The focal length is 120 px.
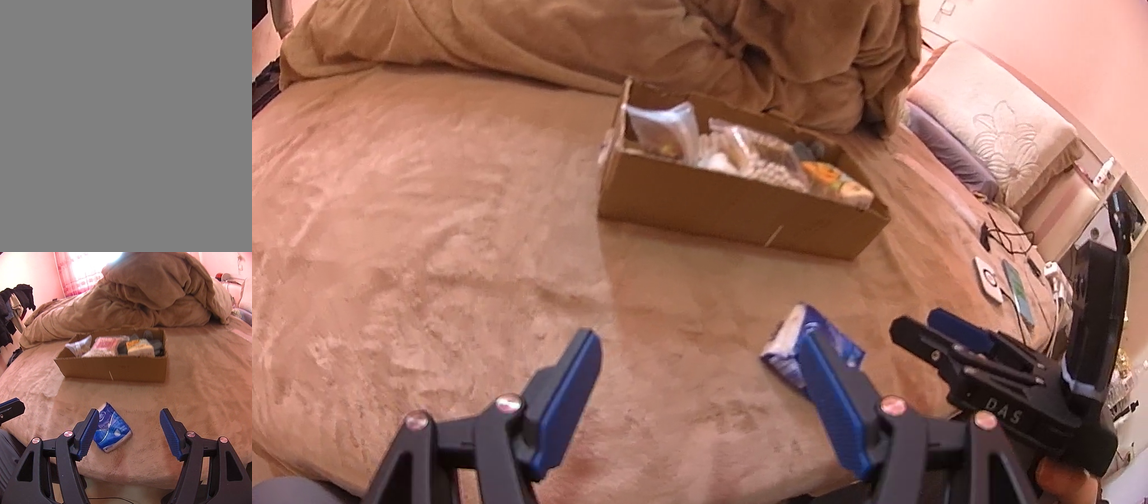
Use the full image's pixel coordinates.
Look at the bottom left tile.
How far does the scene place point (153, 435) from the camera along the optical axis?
166mm

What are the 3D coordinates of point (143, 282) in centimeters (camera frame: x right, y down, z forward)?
(5.3, -29.5, 28.2)

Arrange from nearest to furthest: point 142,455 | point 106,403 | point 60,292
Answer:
point 142,455 → point 106,403 → point 60,292

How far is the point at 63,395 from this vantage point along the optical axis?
0.25 metres

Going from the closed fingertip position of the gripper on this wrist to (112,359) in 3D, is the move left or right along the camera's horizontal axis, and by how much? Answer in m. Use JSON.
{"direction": "left", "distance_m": 0.029}

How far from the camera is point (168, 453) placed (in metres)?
0.14

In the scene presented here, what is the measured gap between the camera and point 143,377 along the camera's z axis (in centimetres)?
23.3

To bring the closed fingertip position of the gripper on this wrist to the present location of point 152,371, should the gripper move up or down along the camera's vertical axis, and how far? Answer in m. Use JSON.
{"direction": "up", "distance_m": 0.050}

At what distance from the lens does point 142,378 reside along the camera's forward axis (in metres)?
0.24

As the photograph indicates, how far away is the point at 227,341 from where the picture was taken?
1.046 ft

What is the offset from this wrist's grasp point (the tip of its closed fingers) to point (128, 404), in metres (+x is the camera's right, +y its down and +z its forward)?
(-0.001, 0.010, 0.084)

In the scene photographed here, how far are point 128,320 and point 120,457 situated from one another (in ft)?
1.46

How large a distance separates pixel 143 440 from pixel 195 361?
22.5cm

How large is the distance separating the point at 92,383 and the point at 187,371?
21.6 cm

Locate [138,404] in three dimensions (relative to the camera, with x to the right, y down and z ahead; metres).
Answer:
(0.022, 0.046, 0.210)

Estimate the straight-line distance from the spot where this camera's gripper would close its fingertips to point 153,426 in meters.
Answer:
0.07

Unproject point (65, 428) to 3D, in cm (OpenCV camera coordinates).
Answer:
(-11.8, 9.8, 19.7)

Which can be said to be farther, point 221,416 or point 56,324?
point 56,324

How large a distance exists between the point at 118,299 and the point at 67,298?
622 millimetres

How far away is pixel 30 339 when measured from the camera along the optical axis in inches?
23.43

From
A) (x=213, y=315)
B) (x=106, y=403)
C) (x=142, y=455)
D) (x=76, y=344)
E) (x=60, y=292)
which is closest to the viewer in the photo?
(x=142, y=455)

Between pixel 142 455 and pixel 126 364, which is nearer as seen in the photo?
pixel 142 455

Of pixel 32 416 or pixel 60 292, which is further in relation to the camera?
pixel 60 292

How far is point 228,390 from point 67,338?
650mm

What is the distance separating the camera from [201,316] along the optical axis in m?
0.41

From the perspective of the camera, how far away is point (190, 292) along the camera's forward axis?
342 millimetres

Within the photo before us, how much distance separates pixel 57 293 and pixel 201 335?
10.161 ft
